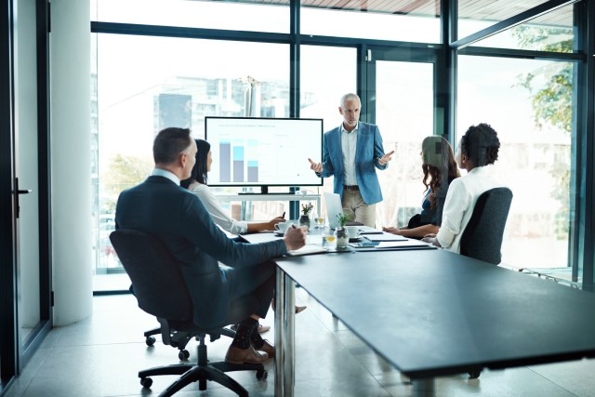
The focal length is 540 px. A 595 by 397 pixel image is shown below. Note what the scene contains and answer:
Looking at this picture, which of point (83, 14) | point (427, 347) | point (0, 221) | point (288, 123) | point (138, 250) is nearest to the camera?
point (427, 347)

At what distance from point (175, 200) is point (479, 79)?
13.0ft

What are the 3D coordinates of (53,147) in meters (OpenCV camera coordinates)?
(-1.74, -0.36, 3.81)

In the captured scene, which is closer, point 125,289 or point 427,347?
point 427,347

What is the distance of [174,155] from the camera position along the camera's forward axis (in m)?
2.34

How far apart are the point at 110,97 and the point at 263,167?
1.52 metres

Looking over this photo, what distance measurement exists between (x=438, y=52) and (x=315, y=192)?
1.98 m

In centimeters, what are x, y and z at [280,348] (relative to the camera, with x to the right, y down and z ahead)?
(-8, 66, 237)

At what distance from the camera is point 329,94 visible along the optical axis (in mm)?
5254

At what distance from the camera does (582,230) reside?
4.03 metres

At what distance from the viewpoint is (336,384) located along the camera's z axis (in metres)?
2.77

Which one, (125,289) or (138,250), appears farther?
(125,289)

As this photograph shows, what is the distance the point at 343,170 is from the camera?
4.57m

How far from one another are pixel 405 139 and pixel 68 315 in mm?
3516

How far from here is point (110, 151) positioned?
15.8 feet

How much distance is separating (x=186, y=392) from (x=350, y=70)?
11.9 ft

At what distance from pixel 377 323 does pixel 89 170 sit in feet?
10.5

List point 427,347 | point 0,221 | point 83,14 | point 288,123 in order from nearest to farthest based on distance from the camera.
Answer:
point 427,347 < point 0,221 < point 83,14 < point 288,123

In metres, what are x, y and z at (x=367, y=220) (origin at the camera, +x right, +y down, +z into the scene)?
(0.59, 0.19, 4.50)

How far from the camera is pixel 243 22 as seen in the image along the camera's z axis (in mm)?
5027

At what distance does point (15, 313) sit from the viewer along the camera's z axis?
276 cm

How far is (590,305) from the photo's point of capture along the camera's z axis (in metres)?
1.53

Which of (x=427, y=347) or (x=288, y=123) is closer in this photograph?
(x=427, y=347)
